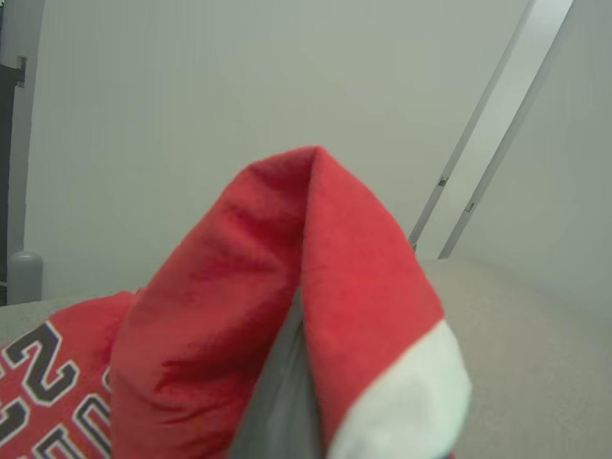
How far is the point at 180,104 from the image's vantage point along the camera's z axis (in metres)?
0.487

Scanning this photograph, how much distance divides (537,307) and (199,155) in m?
0.683

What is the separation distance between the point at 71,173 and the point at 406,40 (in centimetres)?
67.6

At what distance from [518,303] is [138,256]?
0.701 metres

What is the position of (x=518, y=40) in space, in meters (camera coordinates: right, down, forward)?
(0.636, -0.571, 0.848)

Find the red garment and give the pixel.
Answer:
(222, 305)

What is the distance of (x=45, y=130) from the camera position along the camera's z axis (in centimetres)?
41.3

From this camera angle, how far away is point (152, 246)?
0.587 meters

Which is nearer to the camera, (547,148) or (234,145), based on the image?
(234,145)

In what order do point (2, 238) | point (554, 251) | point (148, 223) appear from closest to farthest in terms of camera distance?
point (2, 238)
point (148, 223)
point (554, 251)

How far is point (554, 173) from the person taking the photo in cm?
72.7

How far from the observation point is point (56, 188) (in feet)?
1.493

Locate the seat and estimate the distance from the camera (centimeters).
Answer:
[540,332], 46.0 centimeters

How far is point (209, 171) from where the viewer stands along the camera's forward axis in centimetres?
57.2

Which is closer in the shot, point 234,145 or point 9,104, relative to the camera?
point 9,104

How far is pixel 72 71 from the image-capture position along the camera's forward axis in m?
0.397

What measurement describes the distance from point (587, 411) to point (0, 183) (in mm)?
761

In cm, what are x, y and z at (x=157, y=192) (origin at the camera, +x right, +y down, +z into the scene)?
(-24.4, -6.2, 54.0)

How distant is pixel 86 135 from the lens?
0.441 meters
